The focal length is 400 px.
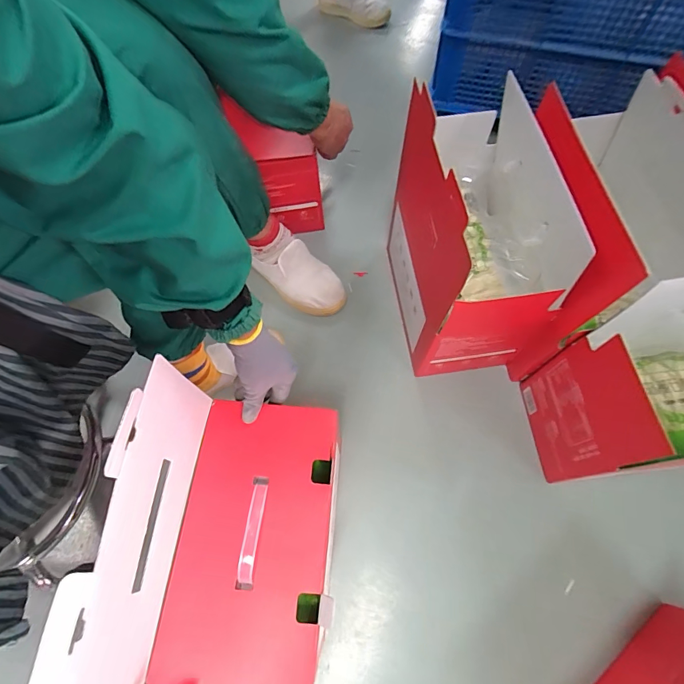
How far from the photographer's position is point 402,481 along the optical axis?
685mm

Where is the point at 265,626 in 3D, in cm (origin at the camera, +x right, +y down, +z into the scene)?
(-8.2, 30.5, 42.9)

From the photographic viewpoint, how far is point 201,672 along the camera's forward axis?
0.41 metres

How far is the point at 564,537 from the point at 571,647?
0.484 ft

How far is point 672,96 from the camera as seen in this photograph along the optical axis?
488 millimetres

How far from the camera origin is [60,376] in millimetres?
466

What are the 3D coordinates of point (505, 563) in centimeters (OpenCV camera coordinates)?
(26.1, 35.4, 64.1)

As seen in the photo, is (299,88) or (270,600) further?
(299,88)

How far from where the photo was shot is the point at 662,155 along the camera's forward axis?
0.53m

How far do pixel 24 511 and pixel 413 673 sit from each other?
0.56m

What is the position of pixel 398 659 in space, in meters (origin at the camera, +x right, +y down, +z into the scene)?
(0.084, 0.468, 0.589)

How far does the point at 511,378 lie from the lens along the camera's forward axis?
74.6 cm

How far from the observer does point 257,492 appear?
0.48 m

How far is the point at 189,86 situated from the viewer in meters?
0.48

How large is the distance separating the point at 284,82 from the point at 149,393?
412mm

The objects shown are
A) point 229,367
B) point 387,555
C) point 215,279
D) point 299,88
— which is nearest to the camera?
point 215,279

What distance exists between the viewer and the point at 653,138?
53.4 cm

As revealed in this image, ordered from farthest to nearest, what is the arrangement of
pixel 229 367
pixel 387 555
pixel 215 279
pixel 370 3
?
1. pixel 370 3
2. pixel 229 367
3. pixel 387 555
4. pixel 215 279

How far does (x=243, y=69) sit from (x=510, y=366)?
63.1 cm

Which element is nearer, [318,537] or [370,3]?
[318,537]

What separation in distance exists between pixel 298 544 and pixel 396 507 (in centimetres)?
25.3

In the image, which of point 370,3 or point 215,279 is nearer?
point 215,279

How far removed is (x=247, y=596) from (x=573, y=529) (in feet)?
1.68
